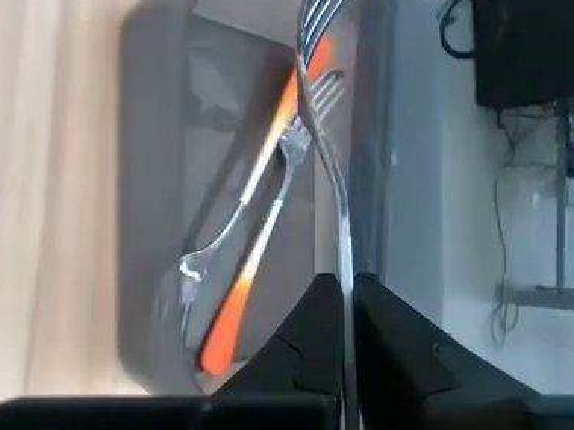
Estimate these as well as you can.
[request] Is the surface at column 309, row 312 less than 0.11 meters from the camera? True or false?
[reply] True.
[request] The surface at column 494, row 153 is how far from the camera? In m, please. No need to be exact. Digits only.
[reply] 2.38
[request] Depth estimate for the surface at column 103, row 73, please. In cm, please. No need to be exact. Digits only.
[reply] 21
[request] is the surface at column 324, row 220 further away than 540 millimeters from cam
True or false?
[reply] False.
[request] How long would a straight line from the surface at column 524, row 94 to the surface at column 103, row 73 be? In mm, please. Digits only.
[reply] 2186
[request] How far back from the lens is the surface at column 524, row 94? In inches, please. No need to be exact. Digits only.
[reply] 81
